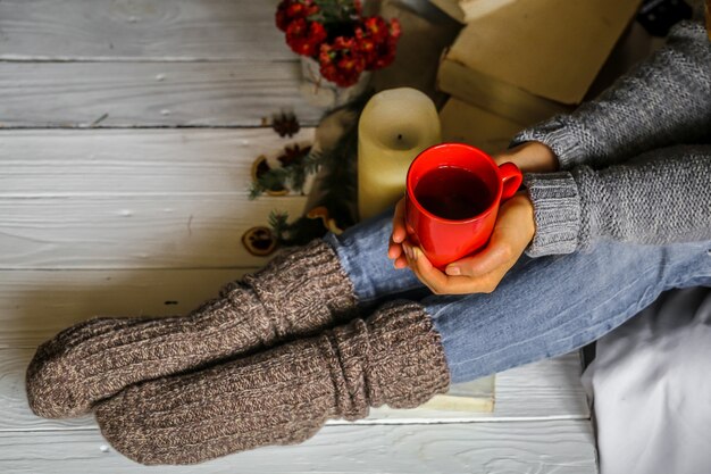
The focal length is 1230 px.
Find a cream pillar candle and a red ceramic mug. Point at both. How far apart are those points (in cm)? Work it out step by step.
Cream pillar candle: at (392, 144), depth: about 119.2 cm
Red ceramic mug: at (456, 200), depth: about 98.3 cm
Offset in the image plane: about 7.5 cm
Depth offset = 119.2 - 98.3 = 20.9 cm
Distance = sqrt(offset in the image plane^2 + depth offset^2) = sqrt(7.5^2 + 20.9^2) = 22.2 cm
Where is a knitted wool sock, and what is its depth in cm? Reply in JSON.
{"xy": [279, 390], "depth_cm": 112.2}
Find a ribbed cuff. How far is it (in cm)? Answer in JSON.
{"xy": [553, 213], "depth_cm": 106.0}
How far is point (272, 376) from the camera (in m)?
1.124
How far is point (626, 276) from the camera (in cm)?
113.7
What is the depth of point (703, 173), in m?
1.066
